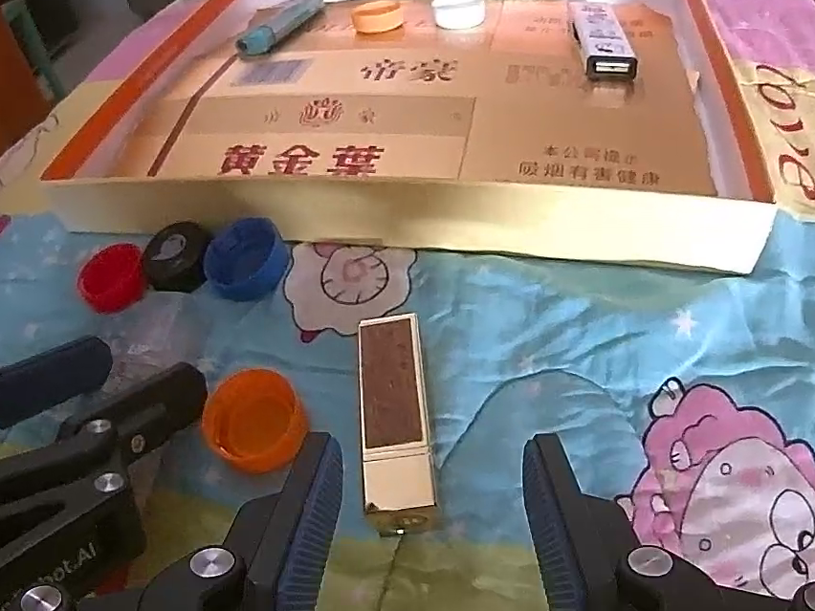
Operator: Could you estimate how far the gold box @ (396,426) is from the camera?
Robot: 14.9 cm or so.
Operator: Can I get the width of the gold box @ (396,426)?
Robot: Close to 1.8 cm.
